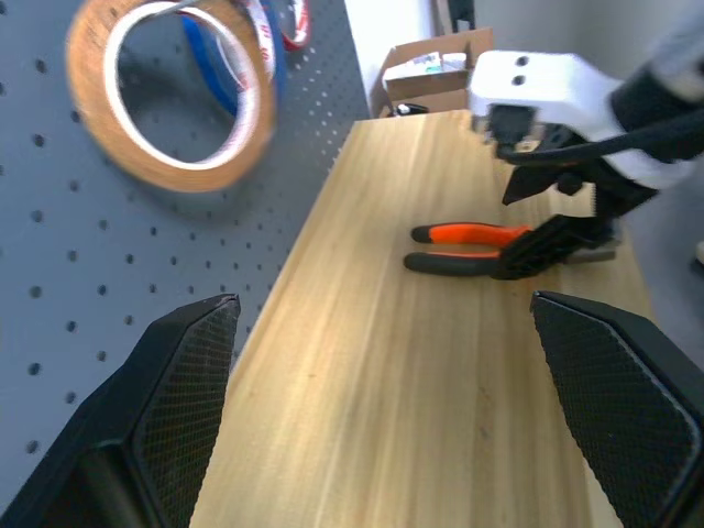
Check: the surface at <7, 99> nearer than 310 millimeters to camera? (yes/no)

Yes

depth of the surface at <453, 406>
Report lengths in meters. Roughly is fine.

0.26 meters

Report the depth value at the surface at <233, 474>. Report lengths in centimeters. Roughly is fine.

26 centimeters

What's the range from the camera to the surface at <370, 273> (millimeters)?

364 millimeters

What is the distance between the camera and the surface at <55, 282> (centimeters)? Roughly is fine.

20 centimeters

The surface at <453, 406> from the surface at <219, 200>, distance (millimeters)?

208 millimeters

